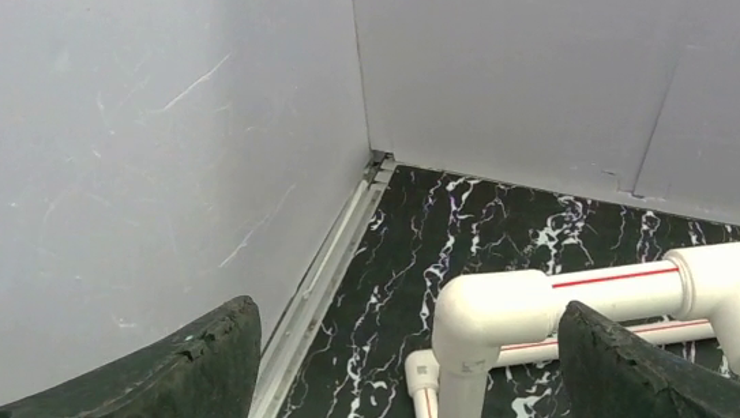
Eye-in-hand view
The surface at 397,75 lies at a distance from the surface at 115,61 of about 46.6 centimetres.
Depth-wise, of the surface at 397,75 and the surface at 593,319, the nearer is the surface at 593,319.
The z-distance from the camera to the surface at 115,61 is 42.6 centimetres.
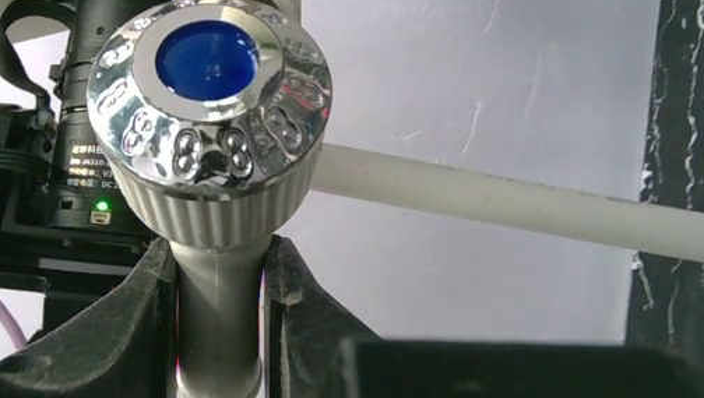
The surface at 393,320 lies at a distance from the surface at 349,81 of about 24.9 centimetres.
Depth-wise, of the surface at 634,284 and the surface at 178,256, the nearer is the surface at 178,256.
The z-distance from the camera to the surface at 349,81 is 63.1 centimetres.
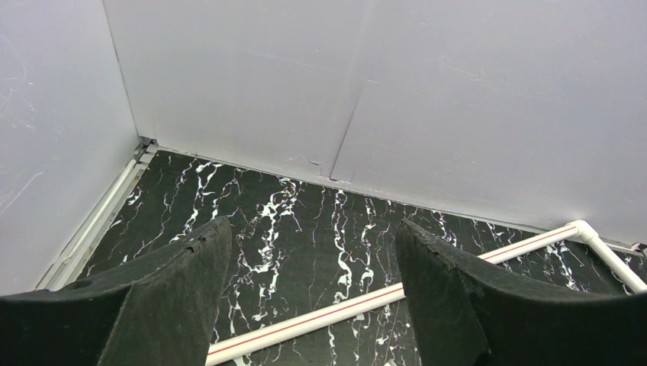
The surface at 65,88 lies at a distance from the surface at 492,220 of about 80.4 centimetres.
Depth-wise, of the surface at 65,88 and the surface at 232,73, the nearer is the surface at 65,88.
The z-distance from the camera to the surface at 432,196 is 70.2 centimetres.
